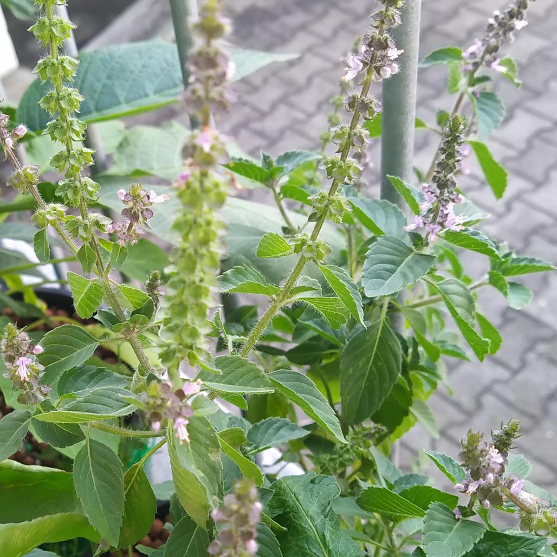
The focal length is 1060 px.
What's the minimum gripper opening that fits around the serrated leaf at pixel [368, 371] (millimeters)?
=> 27
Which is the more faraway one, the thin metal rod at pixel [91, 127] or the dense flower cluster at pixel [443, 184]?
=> thin metal rod
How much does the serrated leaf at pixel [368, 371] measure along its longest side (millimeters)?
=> 53
